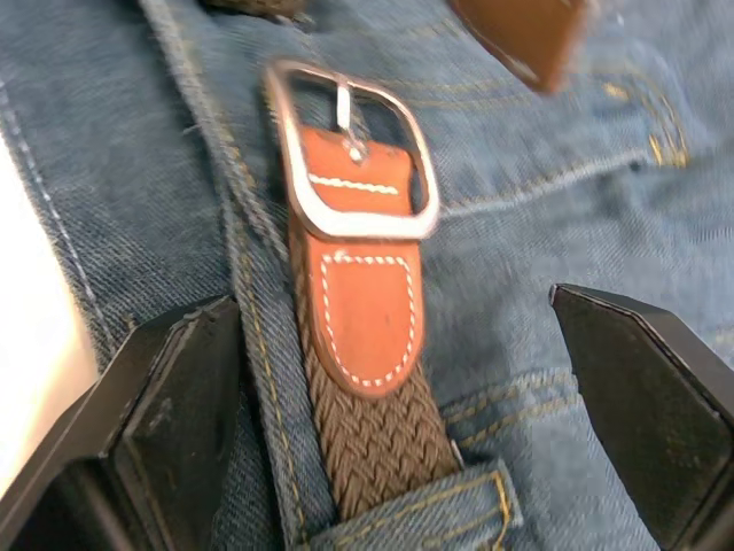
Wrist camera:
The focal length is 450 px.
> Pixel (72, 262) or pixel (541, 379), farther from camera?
Pixel (541, 379).
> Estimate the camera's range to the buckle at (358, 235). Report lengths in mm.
98 millimeters.
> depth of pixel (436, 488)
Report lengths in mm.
88 millimeters.
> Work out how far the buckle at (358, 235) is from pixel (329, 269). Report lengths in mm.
10 millimeters.
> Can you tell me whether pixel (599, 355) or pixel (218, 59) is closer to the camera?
Pixel (599, 355).
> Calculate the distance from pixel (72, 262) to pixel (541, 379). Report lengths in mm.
108 millimeters.
